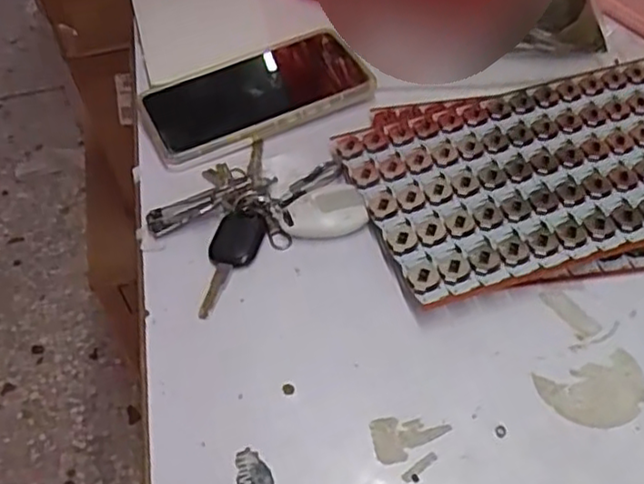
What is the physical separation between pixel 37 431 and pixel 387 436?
3.430 ft

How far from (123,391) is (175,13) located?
0.801m

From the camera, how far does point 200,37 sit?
64.2cm

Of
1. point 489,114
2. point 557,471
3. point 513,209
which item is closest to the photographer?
point 557,471

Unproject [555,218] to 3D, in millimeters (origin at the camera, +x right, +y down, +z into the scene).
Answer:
(135, -13, 395)

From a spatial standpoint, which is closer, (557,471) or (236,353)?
(557,471)

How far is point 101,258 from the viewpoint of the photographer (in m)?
0.891

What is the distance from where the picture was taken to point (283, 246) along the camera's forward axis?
415mm

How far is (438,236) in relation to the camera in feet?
1.278

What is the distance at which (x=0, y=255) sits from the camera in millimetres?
1501

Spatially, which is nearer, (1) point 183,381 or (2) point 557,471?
(2) point 557,471

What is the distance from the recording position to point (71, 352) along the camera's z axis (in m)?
1.307

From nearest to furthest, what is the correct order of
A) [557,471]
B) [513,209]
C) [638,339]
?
1. [557,471]
2. [638,339]
3. [513,209]

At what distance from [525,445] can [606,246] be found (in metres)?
0.127

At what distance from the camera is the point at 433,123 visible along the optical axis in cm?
45.8

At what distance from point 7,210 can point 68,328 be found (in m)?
0.446

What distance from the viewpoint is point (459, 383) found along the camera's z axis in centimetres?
34.4

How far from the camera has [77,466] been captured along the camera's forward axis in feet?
3.758

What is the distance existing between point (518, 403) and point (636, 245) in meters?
0.122

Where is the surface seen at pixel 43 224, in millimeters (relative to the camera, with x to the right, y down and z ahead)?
(-637, -41, 1555)

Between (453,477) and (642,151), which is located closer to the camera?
(453,477)

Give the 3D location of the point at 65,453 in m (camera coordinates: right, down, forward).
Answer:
(-0.438, 0.361, 1.161)

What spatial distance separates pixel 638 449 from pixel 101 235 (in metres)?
0.736
